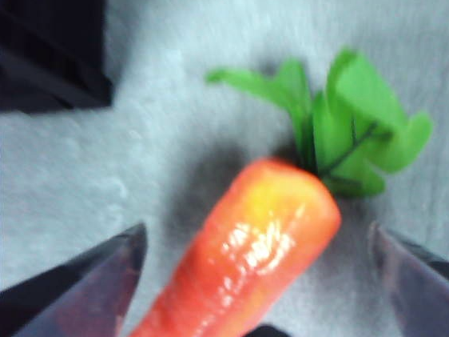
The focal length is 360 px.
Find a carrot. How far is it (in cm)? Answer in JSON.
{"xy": [239, 265], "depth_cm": 11.6}
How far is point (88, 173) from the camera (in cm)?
16.9
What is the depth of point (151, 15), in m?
0.180
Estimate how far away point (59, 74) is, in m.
0.139
